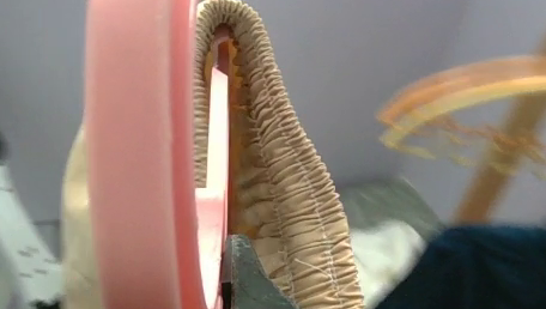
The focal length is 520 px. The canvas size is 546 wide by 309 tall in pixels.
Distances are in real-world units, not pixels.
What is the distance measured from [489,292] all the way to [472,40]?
0.690 meters

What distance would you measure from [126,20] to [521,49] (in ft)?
3.140

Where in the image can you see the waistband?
(286, 205)

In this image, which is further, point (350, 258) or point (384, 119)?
point (384, 119)

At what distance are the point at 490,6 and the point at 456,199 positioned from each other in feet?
1.209

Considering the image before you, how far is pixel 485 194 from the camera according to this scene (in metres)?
0.772

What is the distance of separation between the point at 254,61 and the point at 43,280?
52.9 cm

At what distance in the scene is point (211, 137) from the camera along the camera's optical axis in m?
0.185

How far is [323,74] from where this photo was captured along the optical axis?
0.963 metres

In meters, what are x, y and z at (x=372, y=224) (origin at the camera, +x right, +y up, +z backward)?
(0.199, -0.142, -1.057)

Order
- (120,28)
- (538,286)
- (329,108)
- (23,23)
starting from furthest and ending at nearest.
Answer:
1. (329,108)
2. (23,23)
3. (538,286)
4. (120,28)

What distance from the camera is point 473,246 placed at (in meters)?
0.410

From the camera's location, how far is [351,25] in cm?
92.5

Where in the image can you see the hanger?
(140, 133)

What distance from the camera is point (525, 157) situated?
63.3 centimetres

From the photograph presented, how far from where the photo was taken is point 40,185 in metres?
0.872

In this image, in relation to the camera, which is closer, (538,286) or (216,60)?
(216,60)

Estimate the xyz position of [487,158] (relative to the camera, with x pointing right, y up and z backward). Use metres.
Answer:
(0.264, -0.006, -0.660)

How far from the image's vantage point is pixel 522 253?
0.392 metres
